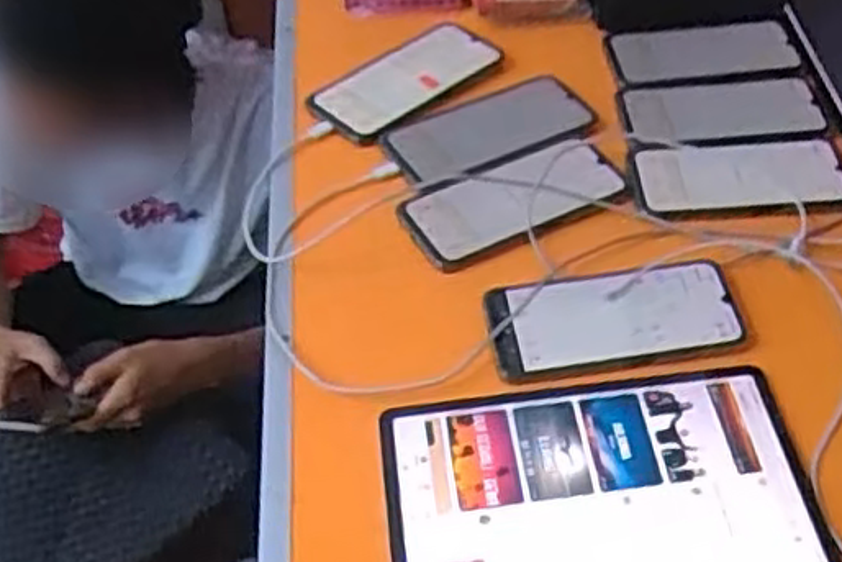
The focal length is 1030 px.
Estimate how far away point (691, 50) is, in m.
0.914
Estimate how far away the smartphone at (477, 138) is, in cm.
84.8
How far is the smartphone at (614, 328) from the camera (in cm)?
70.7
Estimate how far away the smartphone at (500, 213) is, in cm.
78.8
